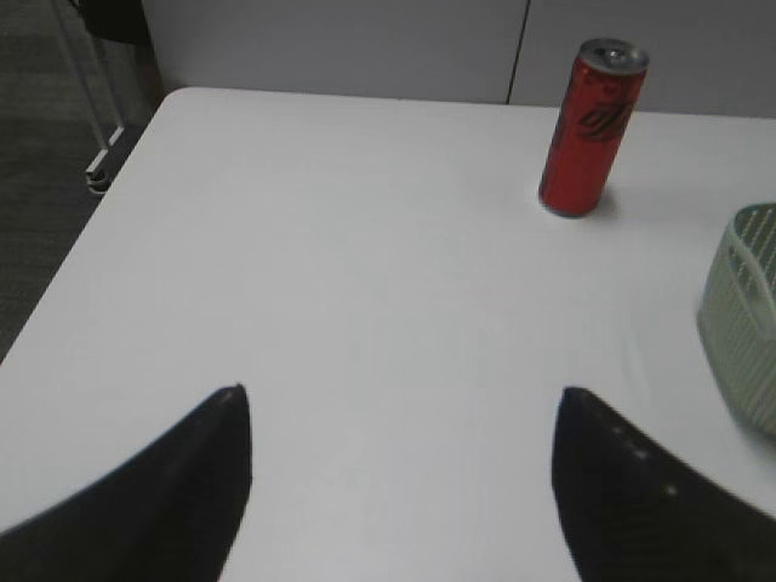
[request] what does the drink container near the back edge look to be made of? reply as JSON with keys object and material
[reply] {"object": "drink can", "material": "metal"}
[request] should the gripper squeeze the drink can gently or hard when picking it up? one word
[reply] Gently
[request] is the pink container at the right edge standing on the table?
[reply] It's pale green, not pink, but yes.
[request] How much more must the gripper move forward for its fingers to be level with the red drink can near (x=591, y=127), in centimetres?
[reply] 38.5 cm
